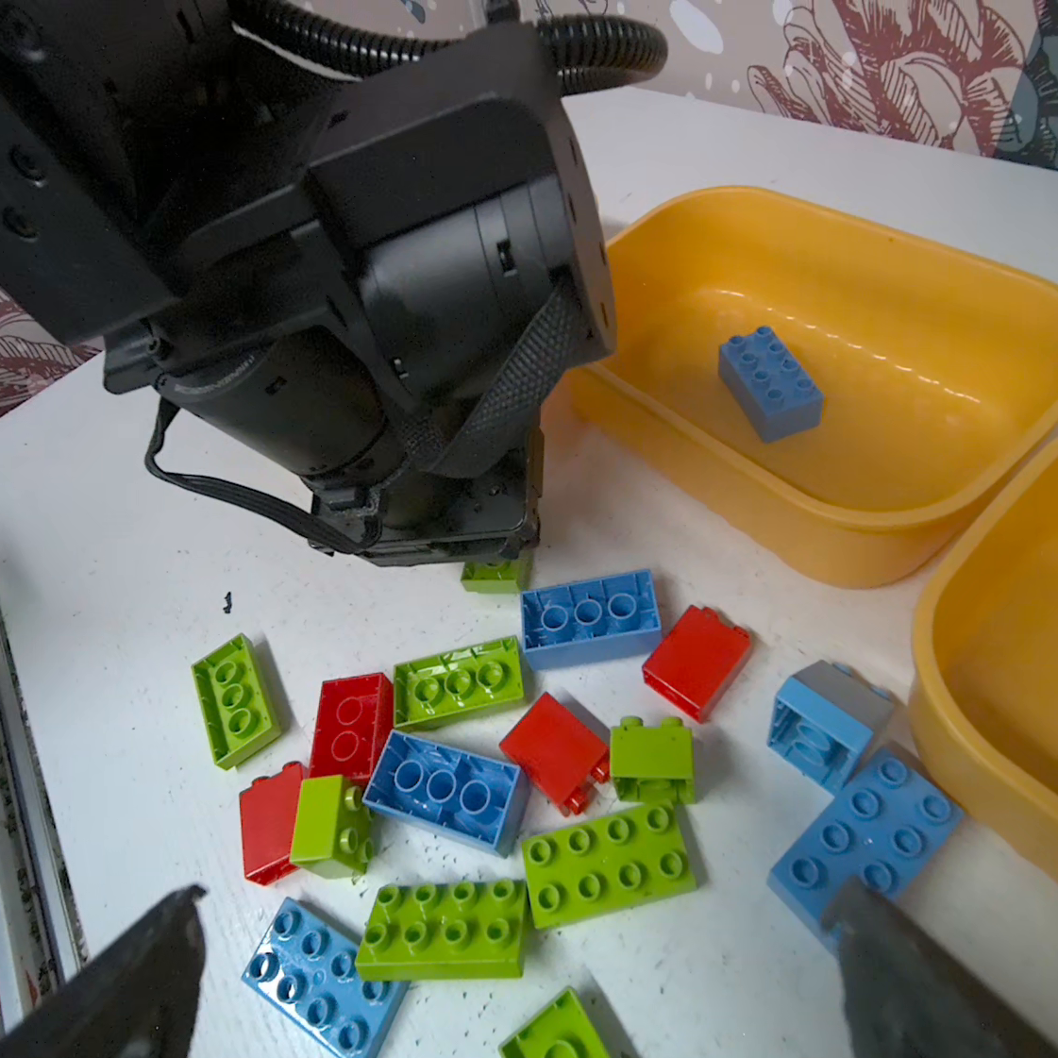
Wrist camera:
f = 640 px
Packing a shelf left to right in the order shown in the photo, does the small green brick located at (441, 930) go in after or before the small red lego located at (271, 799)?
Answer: after
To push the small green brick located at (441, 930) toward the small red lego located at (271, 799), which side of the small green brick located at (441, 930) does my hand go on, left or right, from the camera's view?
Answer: right
